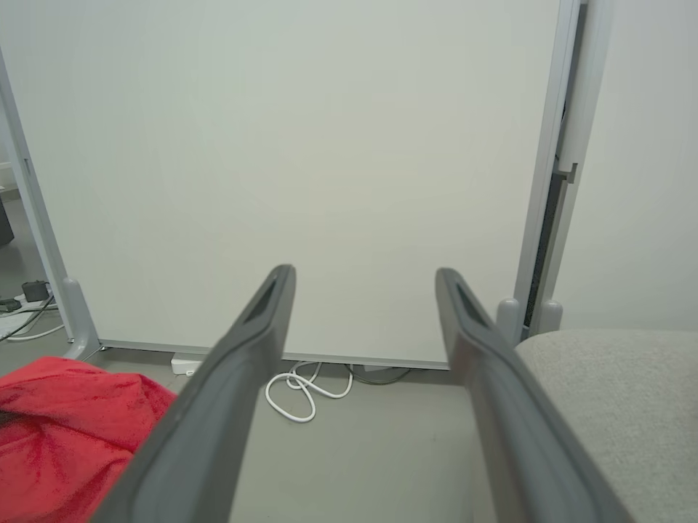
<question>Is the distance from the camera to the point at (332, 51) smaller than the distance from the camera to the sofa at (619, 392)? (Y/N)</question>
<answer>N</answer>
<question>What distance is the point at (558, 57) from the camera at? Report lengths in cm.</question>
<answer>The depth is 51.0 centimeters.</answer>
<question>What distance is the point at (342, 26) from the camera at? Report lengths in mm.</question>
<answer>That's 541 millimeters.</answer>
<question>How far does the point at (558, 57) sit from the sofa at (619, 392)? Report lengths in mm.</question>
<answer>Looks like 483 millimeters.</answer>
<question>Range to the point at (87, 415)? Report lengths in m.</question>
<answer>Approximately 0.221 meters.</answer>
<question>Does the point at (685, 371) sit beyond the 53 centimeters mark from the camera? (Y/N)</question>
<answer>N</answer>
